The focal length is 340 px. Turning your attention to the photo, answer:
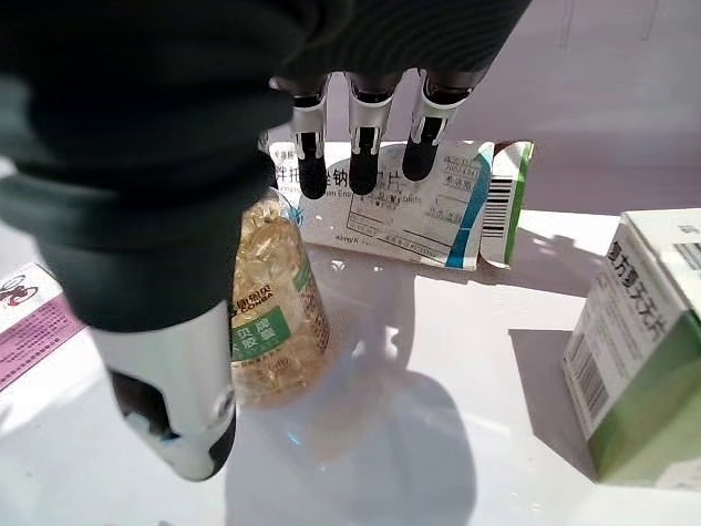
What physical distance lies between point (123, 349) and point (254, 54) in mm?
54

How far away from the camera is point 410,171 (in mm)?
142

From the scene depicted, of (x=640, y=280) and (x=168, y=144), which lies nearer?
(x=168, y=144)

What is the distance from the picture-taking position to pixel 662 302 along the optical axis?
0.223 ft

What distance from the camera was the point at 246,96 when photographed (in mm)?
49

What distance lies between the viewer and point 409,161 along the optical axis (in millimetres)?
140

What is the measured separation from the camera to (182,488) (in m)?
0.12

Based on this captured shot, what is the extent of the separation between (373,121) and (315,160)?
0.096 ft

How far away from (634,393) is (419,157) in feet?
0.33

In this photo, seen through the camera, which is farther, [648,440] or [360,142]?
[360,142]

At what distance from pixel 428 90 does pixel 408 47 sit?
0.135ft

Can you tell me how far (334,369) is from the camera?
144 mm

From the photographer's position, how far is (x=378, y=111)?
12.0cm

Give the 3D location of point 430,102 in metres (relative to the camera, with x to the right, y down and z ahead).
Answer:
(0.026, -0.053, 0.112)

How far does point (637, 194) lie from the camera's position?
0.632 feet

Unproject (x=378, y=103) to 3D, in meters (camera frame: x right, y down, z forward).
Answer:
(0.009, -0.055, 0.118)
